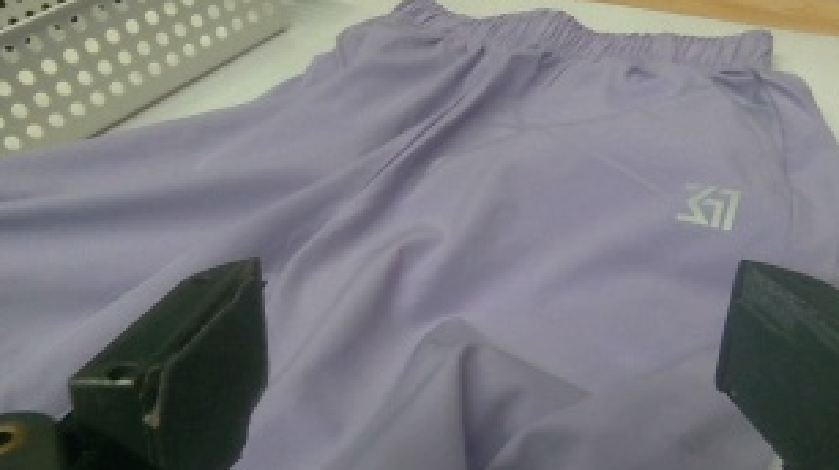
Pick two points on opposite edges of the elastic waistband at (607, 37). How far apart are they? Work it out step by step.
Actual size ≈ 24.6 cm
Endpoints: (392, 15), (769, 54)
Size in pixels = √((769 − 392)² + (54 − 15)²) = 379 px
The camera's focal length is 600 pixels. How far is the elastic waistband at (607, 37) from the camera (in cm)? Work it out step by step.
Distance from the camera = focal length × actual size ÷ size in pixels = 600 × 24.6 ÷ 379 = 38.9 cm
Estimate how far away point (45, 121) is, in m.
0.386
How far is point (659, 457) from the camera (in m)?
0.186
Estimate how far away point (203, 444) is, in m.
0.073
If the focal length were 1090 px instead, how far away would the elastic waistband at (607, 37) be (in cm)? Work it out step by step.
Distance from the camera = focal length × actual size ÷ size in pixels = 1090 × 24.6 ÷ 379 = 70.7 cm
